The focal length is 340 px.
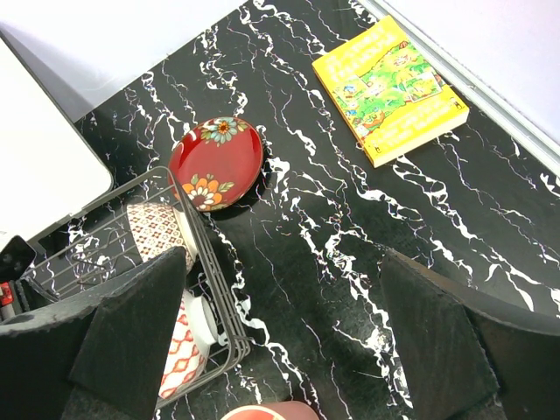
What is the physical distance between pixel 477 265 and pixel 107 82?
2.250 feet

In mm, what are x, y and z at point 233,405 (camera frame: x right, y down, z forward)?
(-60, 228, 404)

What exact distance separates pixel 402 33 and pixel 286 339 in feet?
1.46

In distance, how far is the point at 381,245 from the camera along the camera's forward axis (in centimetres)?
41.8

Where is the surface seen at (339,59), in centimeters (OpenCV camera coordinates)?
(8.3, -22.7, 50.4)

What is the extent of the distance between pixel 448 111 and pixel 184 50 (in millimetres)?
492

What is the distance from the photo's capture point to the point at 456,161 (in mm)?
425

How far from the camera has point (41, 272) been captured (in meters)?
0.56

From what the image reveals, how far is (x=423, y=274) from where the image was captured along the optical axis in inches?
4.30

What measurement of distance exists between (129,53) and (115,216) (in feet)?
1.01

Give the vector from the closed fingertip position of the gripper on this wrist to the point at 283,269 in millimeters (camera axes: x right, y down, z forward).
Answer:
(1, 52, 295)

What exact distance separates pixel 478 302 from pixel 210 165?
18.82 inches

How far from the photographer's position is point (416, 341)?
0.11 m

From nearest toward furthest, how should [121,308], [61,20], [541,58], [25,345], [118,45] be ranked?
1. [25,345]
2. [121,308]
3. [541,58]
4. [61,20]
5. [118,45]

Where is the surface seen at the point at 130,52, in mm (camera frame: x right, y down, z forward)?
(-280, -297, 623)

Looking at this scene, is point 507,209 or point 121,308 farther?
point 507,209

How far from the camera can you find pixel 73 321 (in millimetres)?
75

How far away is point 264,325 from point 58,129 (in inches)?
16.98

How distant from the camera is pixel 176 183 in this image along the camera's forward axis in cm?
43.6

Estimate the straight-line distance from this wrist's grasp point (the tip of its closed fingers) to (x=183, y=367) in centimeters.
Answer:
22.3

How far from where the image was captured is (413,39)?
0.51 meters

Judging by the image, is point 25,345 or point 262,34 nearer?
point 25,345

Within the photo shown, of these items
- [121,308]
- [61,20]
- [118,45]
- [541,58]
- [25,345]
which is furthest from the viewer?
[118,45]

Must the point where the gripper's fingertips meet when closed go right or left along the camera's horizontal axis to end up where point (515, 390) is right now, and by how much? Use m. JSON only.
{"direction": "right", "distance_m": 0.045}

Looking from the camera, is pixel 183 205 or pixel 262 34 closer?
pixel 183 205

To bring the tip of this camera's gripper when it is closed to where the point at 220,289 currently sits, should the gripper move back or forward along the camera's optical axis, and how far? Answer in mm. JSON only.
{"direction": "forward", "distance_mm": 259}

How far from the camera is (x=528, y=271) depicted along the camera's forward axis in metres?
0.36
